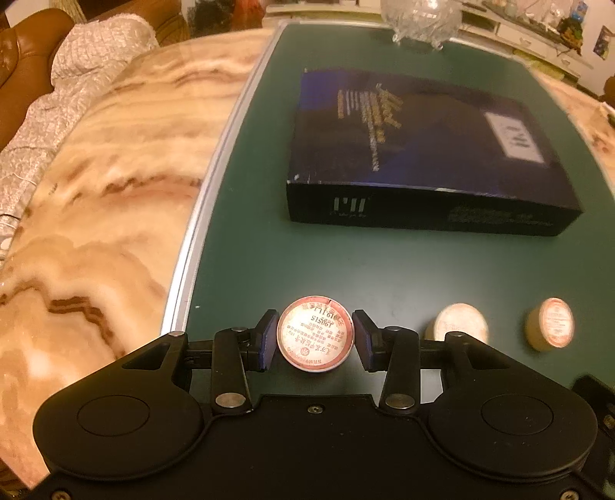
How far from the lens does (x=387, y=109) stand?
0.228 metres

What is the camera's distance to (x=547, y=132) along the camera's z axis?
30.6 cm

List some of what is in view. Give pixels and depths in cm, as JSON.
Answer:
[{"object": "green mat", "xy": [346, 262], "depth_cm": 21.6}]

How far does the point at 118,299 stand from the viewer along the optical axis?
0.214 m

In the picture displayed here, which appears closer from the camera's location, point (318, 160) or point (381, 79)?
point (318, 160)

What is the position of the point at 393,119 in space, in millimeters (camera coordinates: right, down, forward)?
(68, -109, 222)

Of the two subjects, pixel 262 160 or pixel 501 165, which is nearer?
pixel 501 165

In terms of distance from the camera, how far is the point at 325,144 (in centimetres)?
20.6

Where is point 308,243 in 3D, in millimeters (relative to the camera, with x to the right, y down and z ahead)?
(-5, -3, 224)

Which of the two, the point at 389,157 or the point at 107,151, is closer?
the point at 389,157

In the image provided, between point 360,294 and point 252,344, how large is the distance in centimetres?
11.6

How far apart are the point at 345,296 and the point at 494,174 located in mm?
156

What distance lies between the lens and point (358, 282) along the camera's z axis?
0.208 metres

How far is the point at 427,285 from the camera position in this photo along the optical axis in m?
0.206

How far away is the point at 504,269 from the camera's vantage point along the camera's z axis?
8.24 inches

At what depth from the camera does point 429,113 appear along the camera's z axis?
228 millimetres

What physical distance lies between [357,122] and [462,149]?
91mm

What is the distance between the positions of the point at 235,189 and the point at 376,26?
1.644 ft
